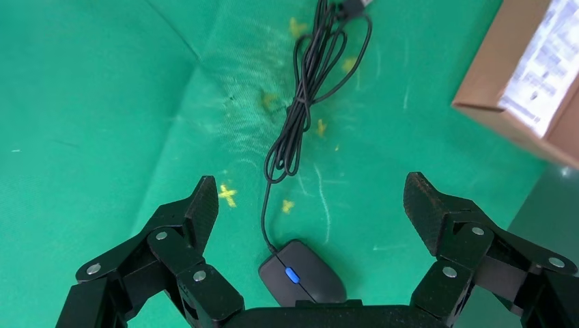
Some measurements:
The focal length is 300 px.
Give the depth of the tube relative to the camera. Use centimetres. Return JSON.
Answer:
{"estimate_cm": null}
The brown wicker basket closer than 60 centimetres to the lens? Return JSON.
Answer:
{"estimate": null}
What distance separates the spot at <547, 70> from the camera? Use centimetres. Return JSON.
Answer:
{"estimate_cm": 30.6}
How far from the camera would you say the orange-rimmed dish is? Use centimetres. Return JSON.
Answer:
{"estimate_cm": null}
If I'm looking through this camera, how far away is the mouse? Use centimetres. Return JSON.
Answer:
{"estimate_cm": 29.1}
